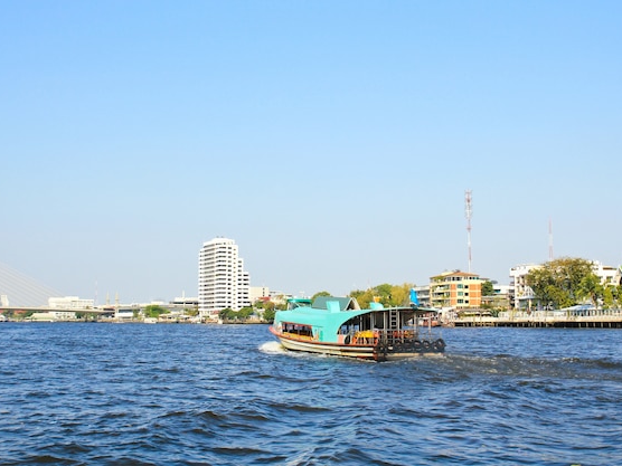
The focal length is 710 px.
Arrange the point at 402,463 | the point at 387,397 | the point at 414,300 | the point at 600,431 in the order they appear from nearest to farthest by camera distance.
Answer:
the point at 402,463, the point at 600,431, the point at 387,397, the point at 414,300

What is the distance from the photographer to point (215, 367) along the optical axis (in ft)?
151

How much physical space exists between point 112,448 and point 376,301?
38948 millimetres

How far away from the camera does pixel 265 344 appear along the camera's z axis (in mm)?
71770

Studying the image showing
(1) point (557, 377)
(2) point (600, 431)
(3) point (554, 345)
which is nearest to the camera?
(2) point (600, 431)

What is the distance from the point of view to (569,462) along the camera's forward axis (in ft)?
58.9

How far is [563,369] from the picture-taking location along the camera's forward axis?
129ft

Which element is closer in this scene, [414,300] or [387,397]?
[387,397]

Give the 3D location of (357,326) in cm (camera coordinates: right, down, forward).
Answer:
(363, 736, 5557)

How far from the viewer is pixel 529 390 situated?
1216 inches

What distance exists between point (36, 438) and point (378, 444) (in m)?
10.4

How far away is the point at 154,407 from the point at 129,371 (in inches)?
619

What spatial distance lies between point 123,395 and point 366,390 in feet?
35.4

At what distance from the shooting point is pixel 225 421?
24.3 metres

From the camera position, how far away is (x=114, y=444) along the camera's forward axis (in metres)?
20.8

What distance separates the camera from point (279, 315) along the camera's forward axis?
2519 inches

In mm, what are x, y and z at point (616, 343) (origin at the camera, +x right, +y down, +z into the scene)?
(29450, 10676, 68655)

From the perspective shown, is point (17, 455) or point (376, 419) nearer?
point (17, 455)

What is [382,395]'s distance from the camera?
30419 millimetres

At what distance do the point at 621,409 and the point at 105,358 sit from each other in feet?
129

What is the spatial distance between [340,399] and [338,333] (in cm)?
2069

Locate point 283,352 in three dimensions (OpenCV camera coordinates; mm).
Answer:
(-2229, 9740, 57698)
